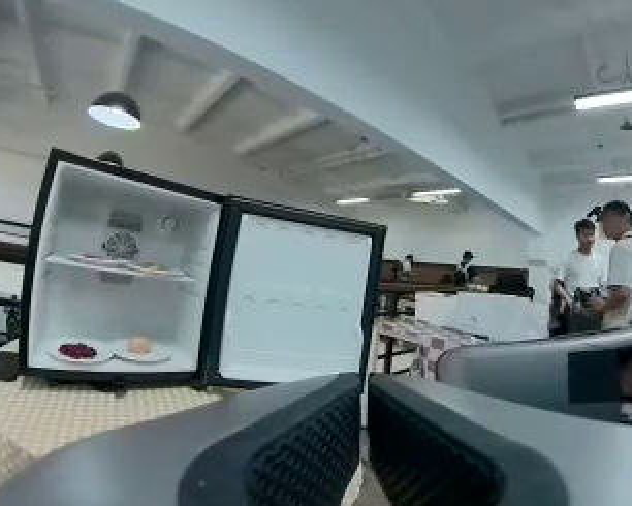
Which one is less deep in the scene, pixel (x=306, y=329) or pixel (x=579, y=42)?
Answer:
pixel (x=306, y=329)
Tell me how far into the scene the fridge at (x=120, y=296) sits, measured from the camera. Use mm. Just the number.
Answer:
812
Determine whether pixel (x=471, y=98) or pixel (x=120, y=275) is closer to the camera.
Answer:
pixel (x=120, y=275)
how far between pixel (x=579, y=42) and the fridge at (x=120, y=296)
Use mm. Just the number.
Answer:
4034
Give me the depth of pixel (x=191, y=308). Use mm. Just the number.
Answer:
812
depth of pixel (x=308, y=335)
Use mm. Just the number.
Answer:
775
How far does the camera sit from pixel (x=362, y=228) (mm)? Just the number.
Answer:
804
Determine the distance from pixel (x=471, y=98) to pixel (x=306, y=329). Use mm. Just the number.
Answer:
3614
